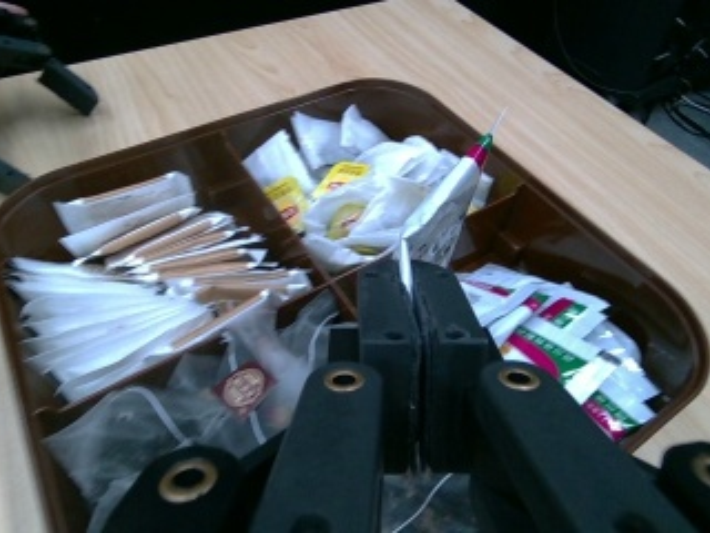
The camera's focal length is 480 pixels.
Input: Check which of the tray @ (16, 209) and point (411, 367) is farther from the camera.
Output: the tray @ (16, 209)
Input: camera to point (169, 240) distance pls
Output: about 254 millimeters
Input: How far off is point (23, 105) from whoever took this picture?
Output: about 385 millimeters
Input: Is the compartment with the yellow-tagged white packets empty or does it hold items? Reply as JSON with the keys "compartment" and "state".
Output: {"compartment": "yellow-tagged white packets", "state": "holds items"}
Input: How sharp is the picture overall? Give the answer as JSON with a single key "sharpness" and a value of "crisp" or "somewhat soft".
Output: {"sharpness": "somewhat soft"}
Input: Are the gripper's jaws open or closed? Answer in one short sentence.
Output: The gripper's jaws are closed, pinching a packet between them.
Input: How far away from the viewer does point (156, 305) sit?
Output: about 209 millimeters
